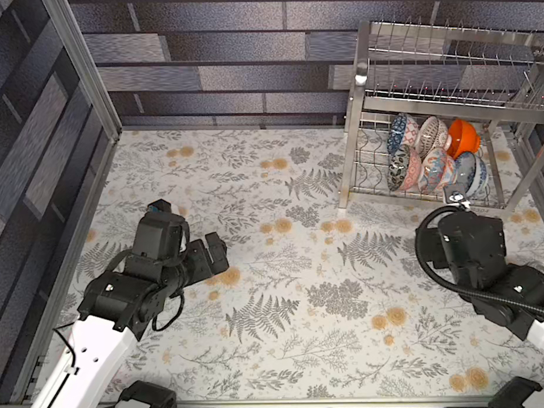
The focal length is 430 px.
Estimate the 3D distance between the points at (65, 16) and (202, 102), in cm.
38.7
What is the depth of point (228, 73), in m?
1.138
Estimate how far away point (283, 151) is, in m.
1.184
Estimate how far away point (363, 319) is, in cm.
88.8
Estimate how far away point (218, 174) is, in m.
1.136
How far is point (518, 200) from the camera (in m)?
0.966
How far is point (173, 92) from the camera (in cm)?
118.1
